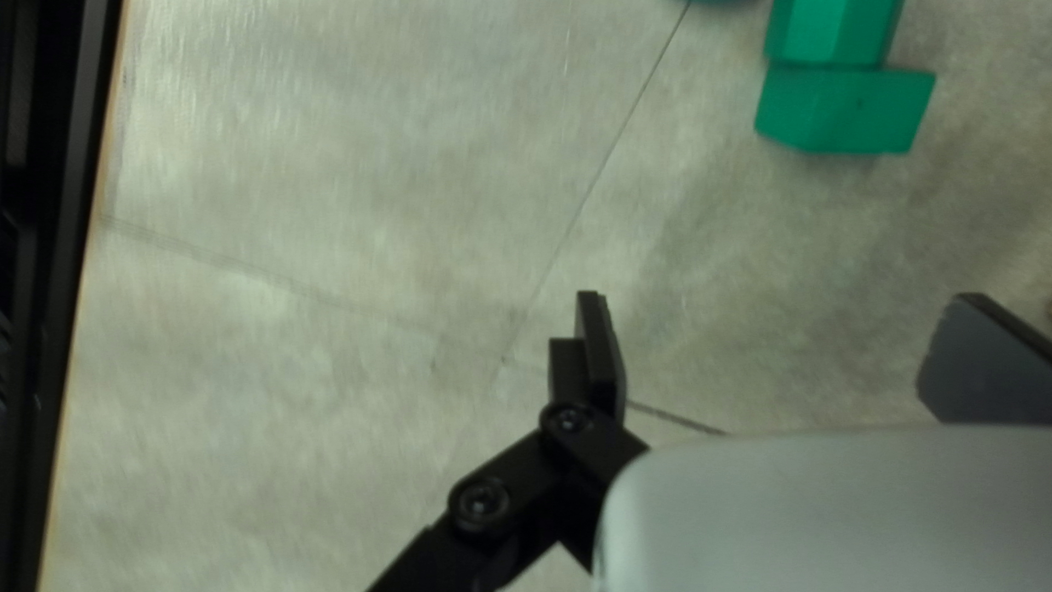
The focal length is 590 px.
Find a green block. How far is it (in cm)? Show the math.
Position in the image: (849, 112)
Endpoints: (842, 153), (846, 69)
Span in pixels = sqrt((846 - 842)^2 + (153 - 69)^2) = 84 px
Real span ≈ 2.7 cm
Distance from the camera = focal length * real span / span in pixels = 590 * 2.7 / 84 = 19.0 cm
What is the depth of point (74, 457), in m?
0.274
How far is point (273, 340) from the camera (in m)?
0.254
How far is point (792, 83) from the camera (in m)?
0.200
